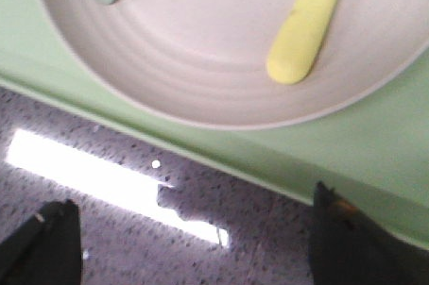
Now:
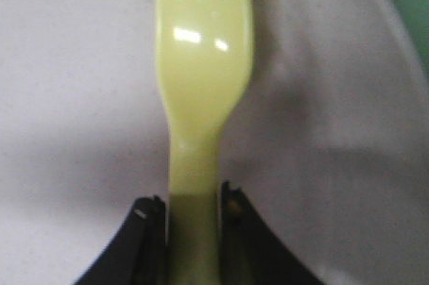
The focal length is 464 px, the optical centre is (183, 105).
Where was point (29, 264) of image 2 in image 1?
out of view
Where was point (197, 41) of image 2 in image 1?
out of view
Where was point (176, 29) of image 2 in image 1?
out of view
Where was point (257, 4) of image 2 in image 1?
out of view
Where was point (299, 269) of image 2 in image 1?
on the gripper
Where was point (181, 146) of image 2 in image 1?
out of view
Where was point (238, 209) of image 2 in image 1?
on the gripper
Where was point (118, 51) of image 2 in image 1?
out of view
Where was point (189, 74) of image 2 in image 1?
out of view
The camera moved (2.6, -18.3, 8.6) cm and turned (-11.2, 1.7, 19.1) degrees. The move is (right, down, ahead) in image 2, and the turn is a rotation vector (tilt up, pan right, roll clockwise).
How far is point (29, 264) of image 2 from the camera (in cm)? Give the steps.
Match in image 1: out of view, so can't triangulate
Depth ≈ 14.9 cm
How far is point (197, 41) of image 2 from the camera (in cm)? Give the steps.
Match in image 1: out of view, so can't triangulate
Depth ≈ 11.6 cm
